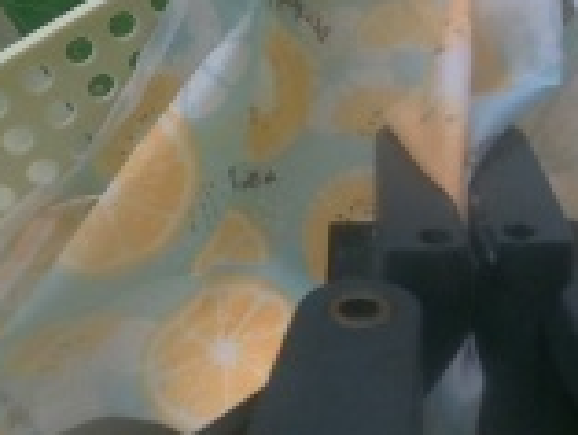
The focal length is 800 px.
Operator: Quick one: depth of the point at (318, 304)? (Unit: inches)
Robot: 2.9
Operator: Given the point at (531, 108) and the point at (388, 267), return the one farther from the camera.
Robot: point at (531, 108)
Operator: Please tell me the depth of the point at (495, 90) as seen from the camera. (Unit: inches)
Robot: 4.2
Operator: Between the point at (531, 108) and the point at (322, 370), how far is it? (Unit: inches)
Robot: 2.4
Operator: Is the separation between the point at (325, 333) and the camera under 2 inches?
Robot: no
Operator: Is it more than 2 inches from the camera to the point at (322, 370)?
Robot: yes
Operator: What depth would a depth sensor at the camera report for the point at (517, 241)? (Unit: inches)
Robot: 3.2
